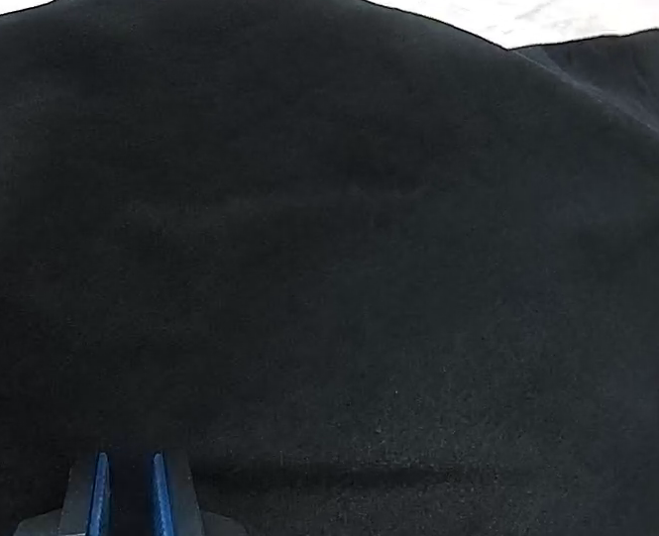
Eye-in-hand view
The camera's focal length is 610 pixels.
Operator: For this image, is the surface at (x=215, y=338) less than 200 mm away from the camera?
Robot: yes
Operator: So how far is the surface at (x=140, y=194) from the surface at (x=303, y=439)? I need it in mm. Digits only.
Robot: 67
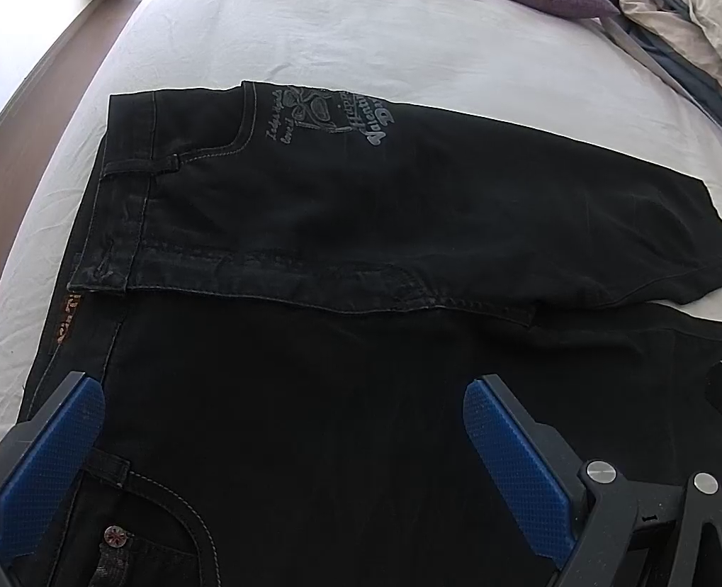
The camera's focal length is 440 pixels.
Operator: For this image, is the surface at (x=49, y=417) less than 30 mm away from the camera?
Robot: no
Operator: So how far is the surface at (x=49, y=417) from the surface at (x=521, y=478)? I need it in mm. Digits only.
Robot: 105
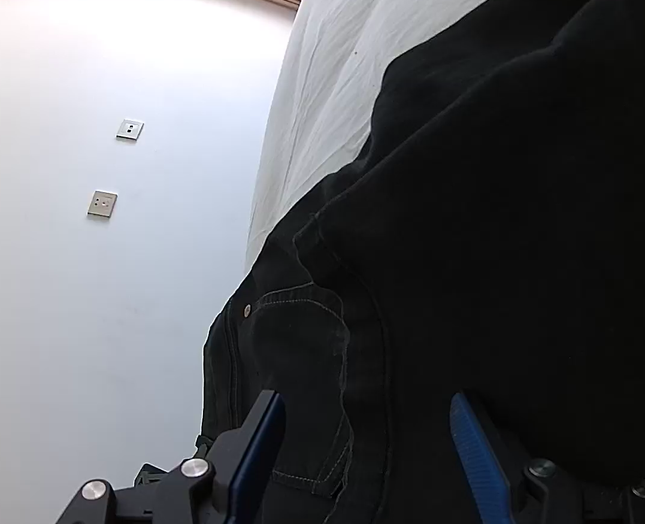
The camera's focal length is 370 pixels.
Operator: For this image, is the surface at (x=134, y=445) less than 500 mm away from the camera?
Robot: no
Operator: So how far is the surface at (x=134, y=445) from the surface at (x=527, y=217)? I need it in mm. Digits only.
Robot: 1216
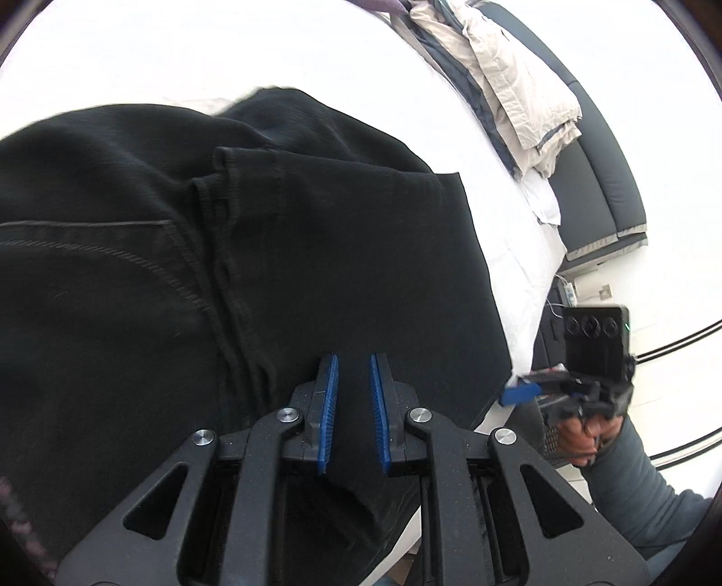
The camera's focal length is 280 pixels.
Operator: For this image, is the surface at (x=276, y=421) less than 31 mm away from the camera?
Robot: no
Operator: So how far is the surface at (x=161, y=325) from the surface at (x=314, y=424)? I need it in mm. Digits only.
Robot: 72
